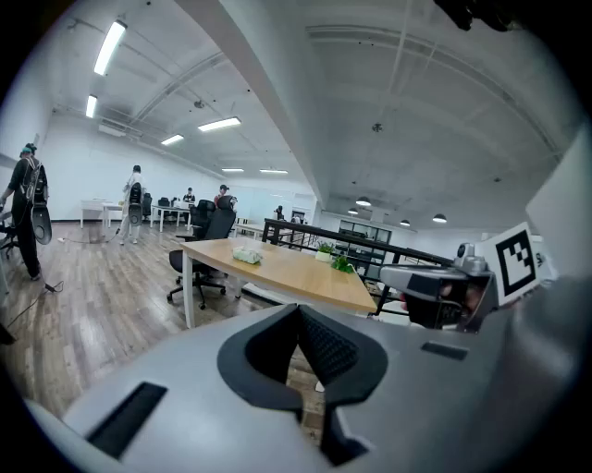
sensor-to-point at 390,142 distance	2.65 meters.
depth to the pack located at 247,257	0.76 meters.
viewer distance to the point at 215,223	1.56 meters.
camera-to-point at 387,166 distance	3.72 meters.
